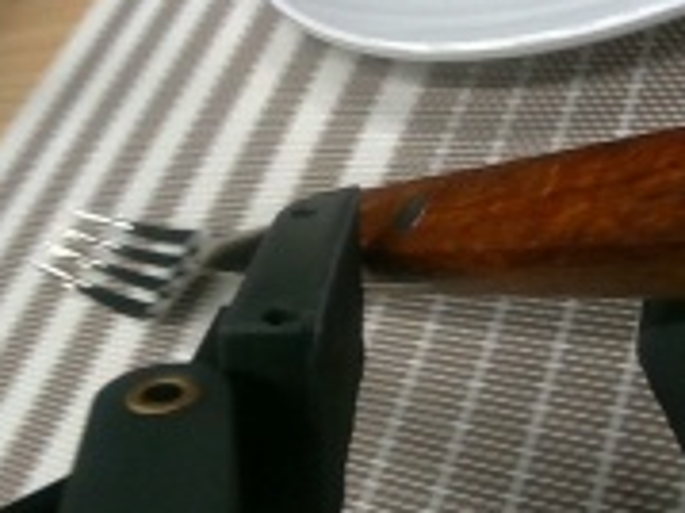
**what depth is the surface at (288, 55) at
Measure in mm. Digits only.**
222

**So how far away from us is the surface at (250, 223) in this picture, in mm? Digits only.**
194

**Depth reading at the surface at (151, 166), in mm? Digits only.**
226

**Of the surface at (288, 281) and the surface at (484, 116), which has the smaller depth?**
surface at (288, 281)

